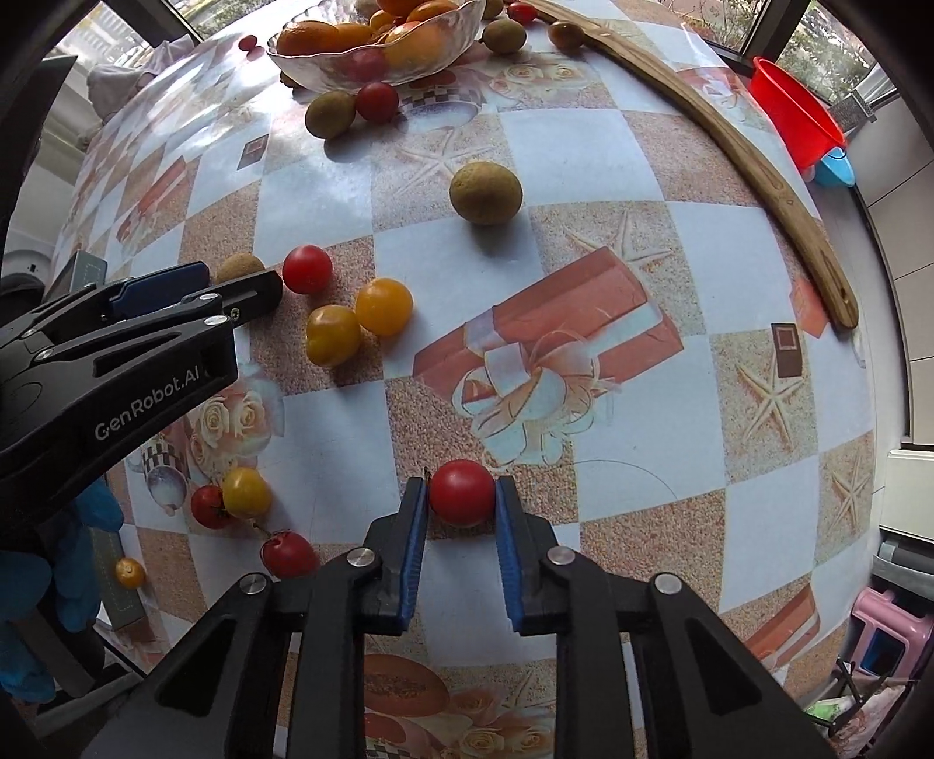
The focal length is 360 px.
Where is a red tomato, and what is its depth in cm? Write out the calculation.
Position in the image: (462, 492)
Opposite edges: (461, 459), (461, 527)
Span in the image = 527 − 459 = 68 px
Physical span ≈ 2.2 cm
Distance from the camera = focal length × physical span ÷ span in the image = 360 × 2.2 ÷ 68 = 11.6 cm
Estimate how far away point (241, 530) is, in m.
0.142
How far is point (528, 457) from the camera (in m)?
0.128
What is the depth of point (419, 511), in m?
0.100
